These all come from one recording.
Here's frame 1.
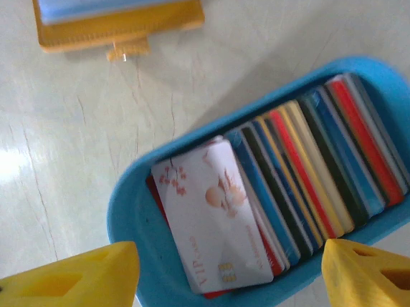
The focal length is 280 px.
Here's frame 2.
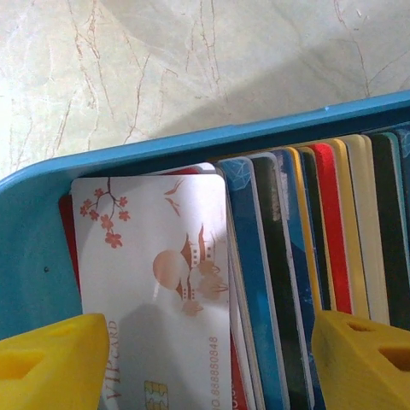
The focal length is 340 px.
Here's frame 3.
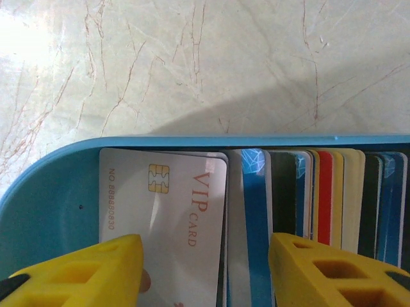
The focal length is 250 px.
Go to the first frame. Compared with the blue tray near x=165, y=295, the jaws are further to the right in the image.
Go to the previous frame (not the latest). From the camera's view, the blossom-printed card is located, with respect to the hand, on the left.
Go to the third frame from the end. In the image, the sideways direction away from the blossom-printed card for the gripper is right.
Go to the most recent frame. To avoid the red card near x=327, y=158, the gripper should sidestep left.
